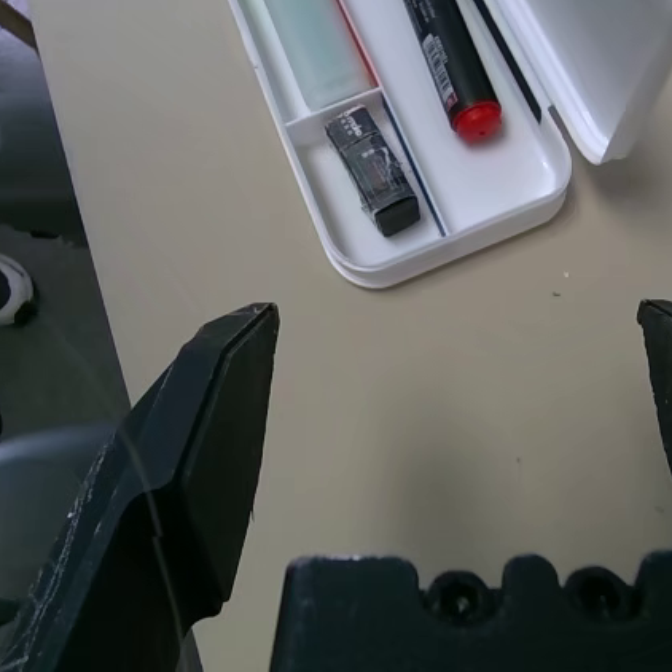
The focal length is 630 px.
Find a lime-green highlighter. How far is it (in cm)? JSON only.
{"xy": [320, 50], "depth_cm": 23.5}
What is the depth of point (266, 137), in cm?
23.3
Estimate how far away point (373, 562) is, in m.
0.064
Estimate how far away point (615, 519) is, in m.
0.189
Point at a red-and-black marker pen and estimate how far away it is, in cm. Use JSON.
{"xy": [470, 102], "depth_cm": 21.1}
